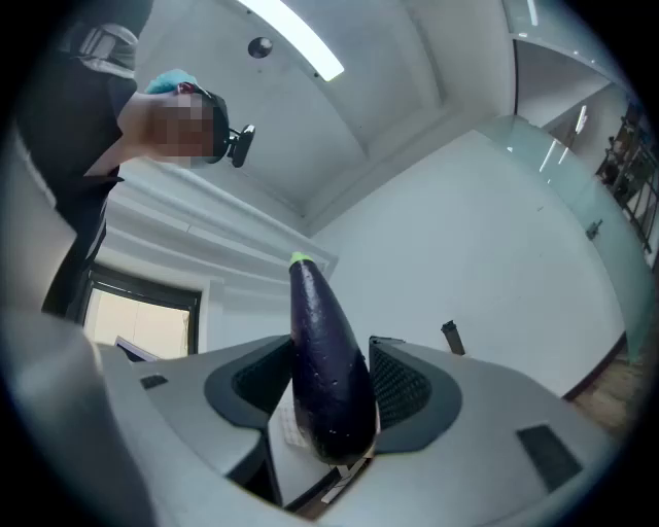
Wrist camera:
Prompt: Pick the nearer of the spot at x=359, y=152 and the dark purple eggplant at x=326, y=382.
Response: the dark purple eggplant at x=326, y=382

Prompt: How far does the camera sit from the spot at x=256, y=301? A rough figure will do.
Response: 120 cm

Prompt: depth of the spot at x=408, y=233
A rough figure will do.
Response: 122 cm

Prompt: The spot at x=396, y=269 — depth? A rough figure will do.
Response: 120 cm

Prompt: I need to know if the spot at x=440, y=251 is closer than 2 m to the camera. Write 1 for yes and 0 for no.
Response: 1

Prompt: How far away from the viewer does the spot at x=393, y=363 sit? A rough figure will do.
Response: 8 cm

